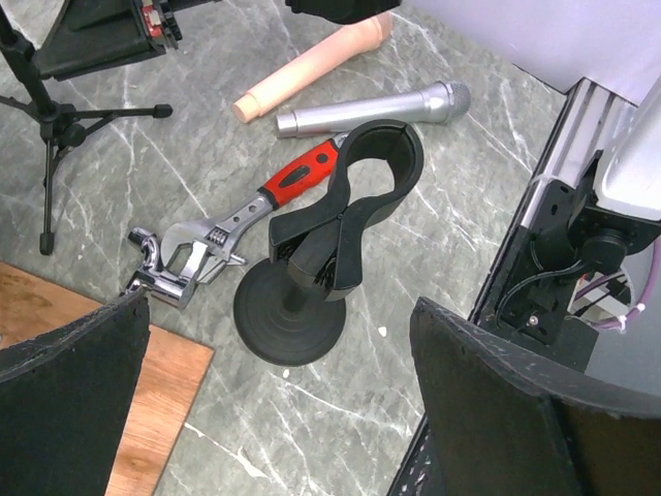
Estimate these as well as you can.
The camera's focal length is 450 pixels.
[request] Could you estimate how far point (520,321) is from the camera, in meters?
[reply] Around 0.478 meters.
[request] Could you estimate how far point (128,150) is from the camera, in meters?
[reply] Around 0.460 meters.
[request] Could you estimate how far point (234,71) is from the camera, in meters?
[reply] Around 0.524 meters.
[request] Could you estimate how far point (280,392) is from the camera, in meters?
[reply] Around 0.411 meters.
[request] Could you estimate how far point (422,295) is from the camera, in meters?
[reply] Around 0.478 meters.
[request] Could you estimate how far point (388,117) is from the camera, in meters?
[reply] Around 0.525 meters.
